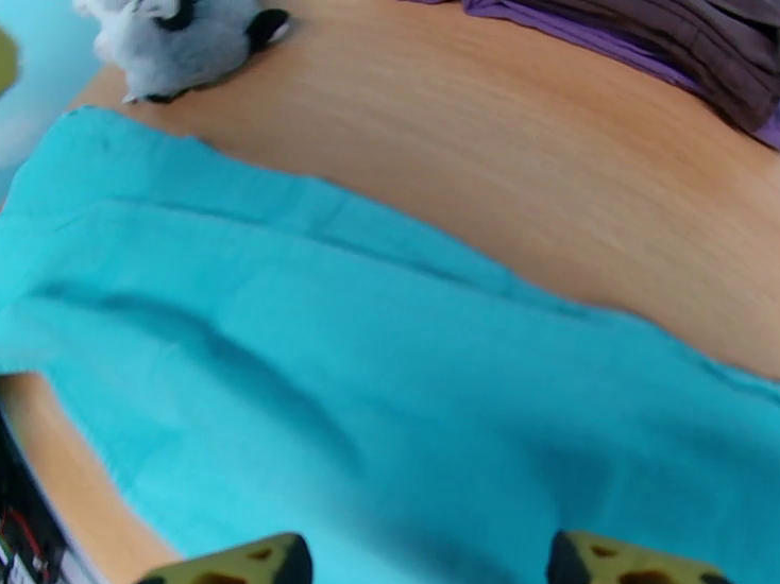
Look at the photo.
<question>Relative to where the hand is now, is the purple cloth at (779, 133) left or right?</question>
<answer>Right</answer>
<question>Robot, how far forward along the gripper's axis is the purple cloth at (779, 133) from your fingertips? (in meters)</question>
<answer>0.169 meters</answer>
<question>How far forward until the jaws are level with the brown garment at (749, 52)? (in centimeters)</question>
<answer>13.5 centimeters</answer>
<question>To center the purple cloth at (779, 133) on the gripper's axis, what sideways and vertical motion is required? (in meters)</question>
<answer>Right: 0.218 meters and up: 0.111 meters</answer>
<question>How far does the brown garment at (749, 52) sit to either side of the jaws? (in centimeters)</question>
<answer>Right: 16.0 centimeters</answer>
